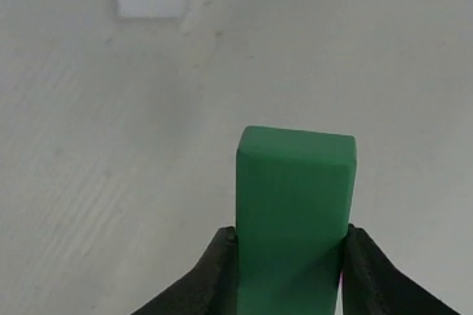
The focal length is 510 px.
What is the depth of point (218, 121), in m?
0.252
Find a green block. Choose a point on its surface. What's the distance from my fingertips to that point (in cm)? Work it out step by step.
Where the fingertips would meet: pixel (296, 224), depth ≈ 14.9 cm
Green block: pixel (295, 175), depth ≈ 12.1 cm
Ahead = object depth - fingertip depth = 12.1 - 14.9 = -2.8 cm
Right of the fingertips ≈ 0.0 cm
Down from the fingertips ≈ -1.5 cm
Straight-line distance = √(ahead² + right² + down²) = √((-2.8)² + 0.0² + (-1.5)²) = 3.2 cm
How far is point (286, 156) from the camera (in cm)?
12.0
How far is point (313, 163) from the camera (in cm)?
12.0
